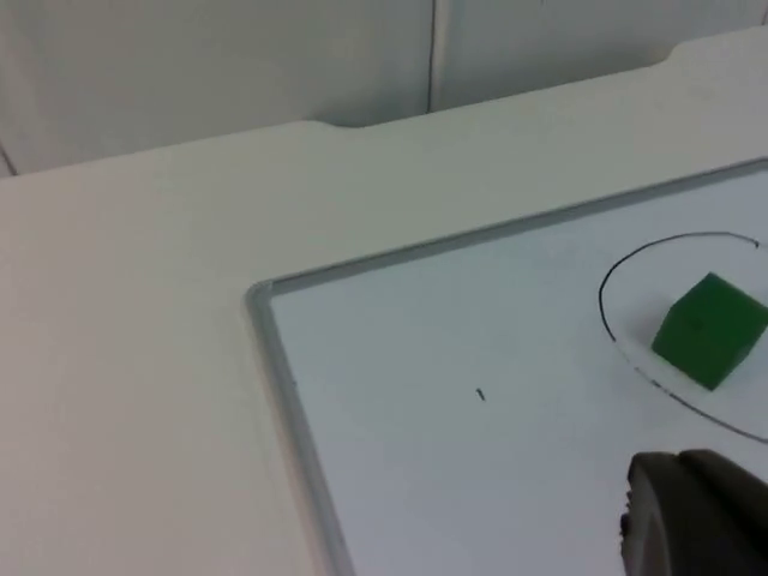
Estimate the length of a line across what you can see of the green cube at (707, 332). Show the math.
Actual span ~ 6.7 cm
Opposite edges: (681, 371), (738, 289)
Span in the image = sqrt((738 - 681)**2 + (371 - 289)**2) = 100 px
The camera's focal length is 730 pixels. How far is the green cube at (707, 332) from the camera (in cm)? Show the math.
Distance from the camera = focal length * actual span / span in the image = 730 * 6.7 / 100 = 48.9 cm
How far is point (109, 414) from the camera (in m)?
0.497
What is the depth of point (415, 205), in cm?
63.2
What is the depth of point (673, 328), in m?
0.507
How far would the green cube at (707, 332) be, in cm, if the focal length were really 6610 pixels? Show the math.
Distance from the camera = focal length * actual span / span in the image = 6610 * 6.7 / 100 = 442.9 cm
